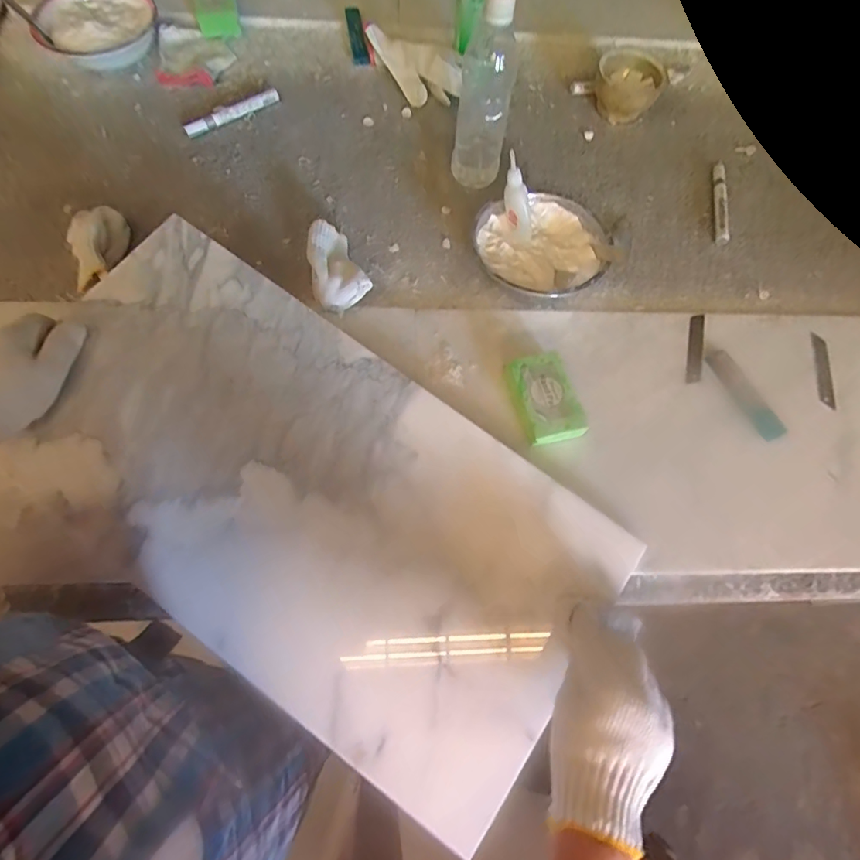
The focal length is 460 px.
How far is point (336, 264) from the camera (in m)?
0.517
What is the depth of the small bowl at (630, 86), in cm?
68.8
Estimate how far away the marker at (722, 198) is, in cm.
63.6
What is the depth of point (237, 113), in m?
0.641
